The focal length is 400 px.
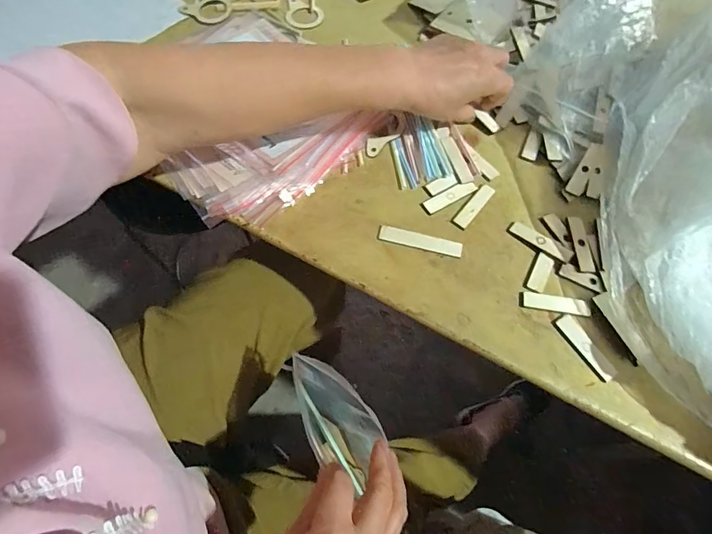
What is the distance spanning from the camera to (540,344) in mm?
347

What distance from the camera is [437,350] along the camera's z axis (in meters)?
1.072

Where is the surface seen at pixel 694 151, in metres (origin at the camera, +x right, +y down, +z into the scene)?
(0.286, -0.098, 0.336)

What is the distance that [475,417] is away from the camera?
959 mm

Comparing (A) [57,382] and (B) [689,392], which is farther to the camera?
(B) [689,392]

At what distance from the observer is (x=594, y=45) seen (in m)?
0.405

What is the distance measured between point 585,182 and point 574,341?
167mm

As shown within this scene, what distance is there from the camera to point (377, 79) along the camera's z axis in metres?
0.334

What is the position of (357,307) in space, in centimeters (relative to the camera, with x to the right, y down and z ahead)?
(0.5, 11.4, 113.8)

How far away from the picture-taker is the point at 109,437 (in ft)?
0.973

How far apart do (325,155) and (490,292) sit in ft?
0.677

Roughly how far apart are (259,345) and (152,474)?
0.160 metres

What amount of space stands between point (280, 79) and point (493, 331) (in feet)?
0.897

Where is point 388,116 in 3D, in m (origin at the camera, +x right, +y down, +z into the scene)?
(0.036, -0.165, 0.438)

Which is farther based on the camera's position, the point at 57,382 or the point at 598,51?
the point at 598,51

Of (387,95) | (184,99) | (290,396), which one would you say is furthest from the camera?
(290,396)

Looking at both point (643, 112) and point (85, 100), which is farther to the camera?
point (643, 112)

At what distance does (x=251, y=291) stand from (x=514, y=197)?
0.295 m

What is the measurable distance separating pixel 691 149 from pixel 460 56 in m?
0.214

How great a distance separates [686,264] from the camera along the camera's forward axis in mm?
329

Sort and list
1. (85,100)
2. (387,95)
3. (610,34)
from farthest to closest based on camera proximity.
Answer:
(610,34) > (387,95) > (85,100)

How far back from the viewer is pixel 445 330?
0.353m

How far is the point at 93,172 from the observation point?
0.276m
